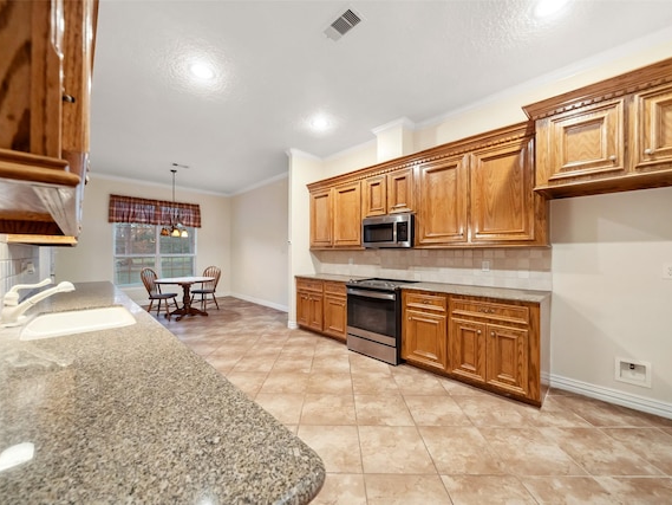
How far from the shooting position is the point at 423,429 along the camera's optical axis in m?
1.92

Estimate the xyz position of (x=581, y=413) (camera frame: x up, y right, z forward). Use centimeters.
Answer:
(-118, 180, 212)

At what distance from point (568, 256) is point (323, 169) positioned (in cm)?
352

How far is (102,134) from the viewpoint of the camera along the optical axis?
3694 mm

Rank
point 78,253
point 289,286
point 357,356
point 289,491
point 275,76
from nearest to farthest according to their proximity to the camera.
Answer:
point 289,491
point 275,76
point 357,356
point 289,286
point 78,253

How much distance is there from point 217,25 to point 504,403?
3.54 metres

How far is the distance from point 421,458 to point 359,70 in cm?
295

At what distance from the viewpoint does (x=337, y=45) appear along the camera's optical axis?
7.23 feet

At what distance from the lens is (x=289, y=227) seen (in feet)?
14.5

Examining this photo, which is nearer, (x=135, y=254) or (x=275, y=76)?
(x=275, y=76)

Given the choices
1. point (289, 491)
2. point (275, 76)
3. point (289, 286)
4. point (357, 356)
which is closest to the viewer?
point (289, 491)

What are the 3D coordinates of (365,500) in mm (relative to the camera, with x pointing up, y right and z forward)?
(-1223, 142, 1395)

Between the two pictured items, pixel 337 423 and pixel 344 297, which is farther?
pixel 344 297

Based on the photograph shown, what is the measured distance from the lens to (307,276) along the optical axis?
4252 millimetres

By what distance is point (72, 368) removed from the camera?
0.82 metres

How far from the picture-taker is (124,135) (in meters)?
3.77

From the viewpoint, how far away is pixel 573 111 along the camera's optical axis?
2.08m

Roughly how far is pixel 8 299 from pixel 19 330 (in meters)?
0.16

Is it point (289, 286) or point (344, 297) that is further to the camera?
point (289, 286)

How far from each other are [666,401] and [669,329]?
1.69ft

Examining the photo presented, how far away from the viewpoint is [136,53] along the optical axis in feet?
7.37

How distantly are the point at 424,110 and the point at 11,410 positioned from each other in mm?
3639

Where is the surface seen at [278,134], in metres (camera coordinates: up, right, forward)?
(1.59, -0.79, 3.79)
